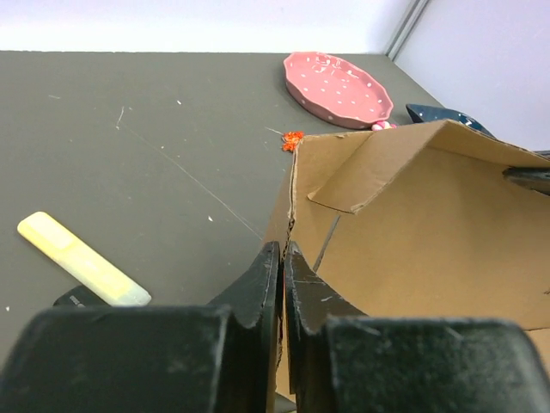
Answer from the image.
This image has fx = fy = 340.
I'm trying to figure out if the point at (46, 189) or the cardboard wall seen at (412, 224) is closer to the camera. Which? cardboard wall seen at (412, 224)
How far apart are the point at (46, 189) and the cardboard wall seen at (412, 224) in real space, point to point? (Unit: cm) 30.7
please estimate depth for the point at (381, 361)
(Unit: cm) 3.1
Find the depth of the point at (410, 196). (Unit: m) 0.219
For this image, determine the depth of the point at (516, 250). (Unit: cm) 22.7
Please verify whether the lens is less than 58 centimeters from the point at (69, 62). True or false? True.
